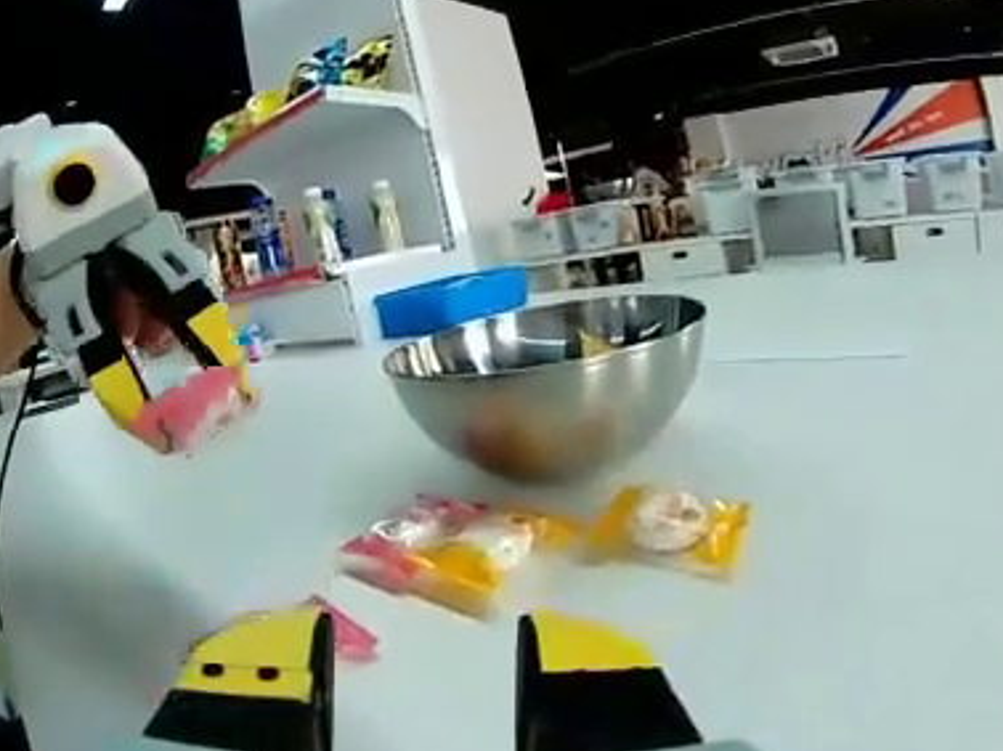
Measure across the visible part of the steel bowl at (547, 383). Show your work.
Physical size ≈ 15.4 cm
Edges: (412, 417), (695, 372)
Size in the image = √((695 - 412)² + (417 - 372)²) = 287 px
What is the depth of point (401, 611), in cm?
23.1
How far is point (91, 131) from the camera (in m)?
0.228
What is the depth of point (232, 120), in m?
1.403
